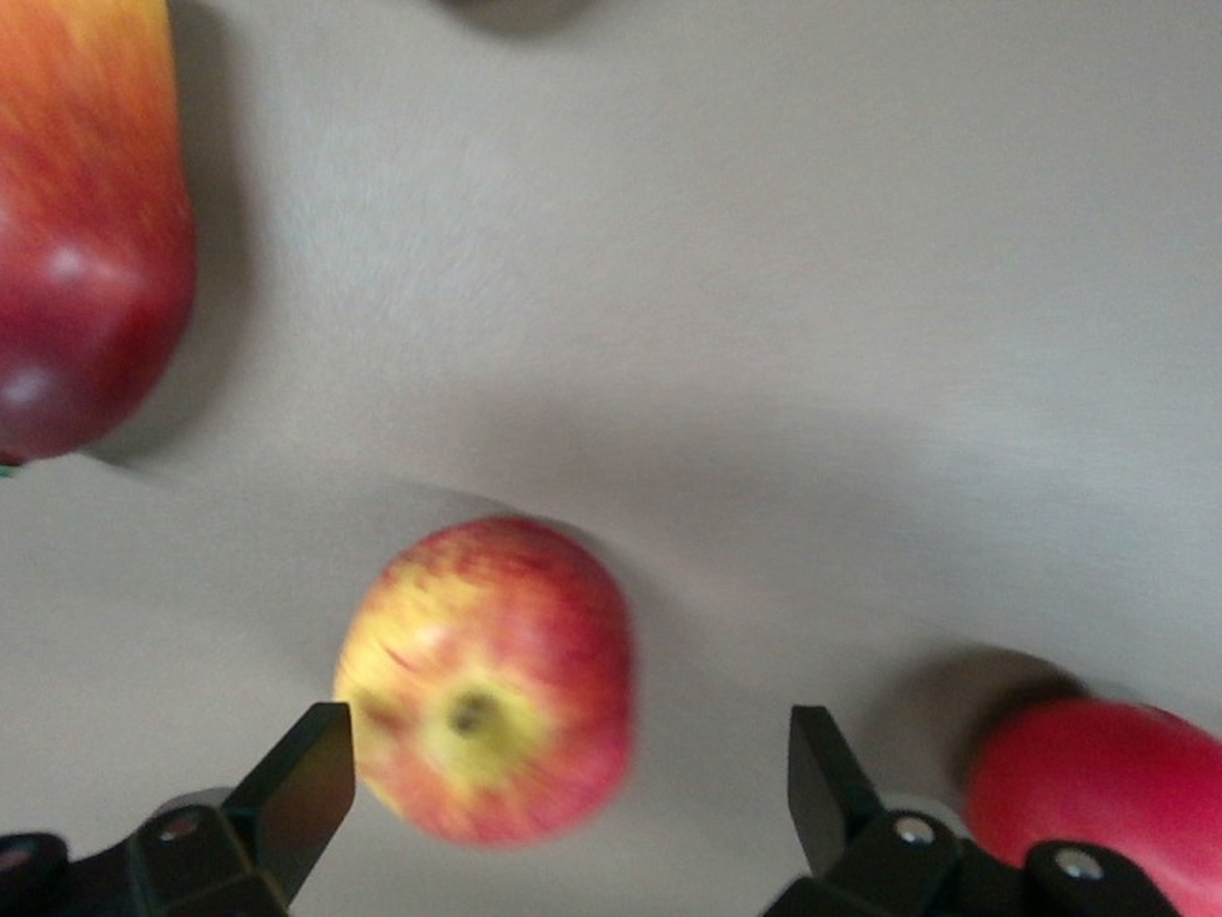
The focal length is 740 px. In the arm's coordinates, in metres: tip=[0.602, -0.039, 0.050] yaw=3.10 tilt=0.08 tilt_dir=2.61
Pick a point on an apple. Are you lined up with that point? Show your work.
Apple: pixel (487, 681)
Going straight down, the gripper lands at: (570, 746)
Gap right in the image ≈ -0.016 m
Gap up in the image ≈ 0.020 m
Image right, in the arm's axes = (cos(yaw), sin(yaw)) = (cos(3.10), sin(3.10)) = (-0.999, 0.042)
Image up, in the arm's axes = (-sin(yaw), cos(yaw)) = (-0.042, -0.999)
Move = gap right · image right + gap up · image up = -0.016 · (-0.999, 0.042) + 0.020 · (-0.042, -0.999) = (0.015, -0.021) m
New position = tip + move = (0.602, -0.039) + (0.015, -0.021) = (0.617, -0.060) m
Length of the move = √(0.015² + (-0.021)²) = 0.026 m
Lined up (within 0.02 m)? 0.026 ≥ 0.02, so no
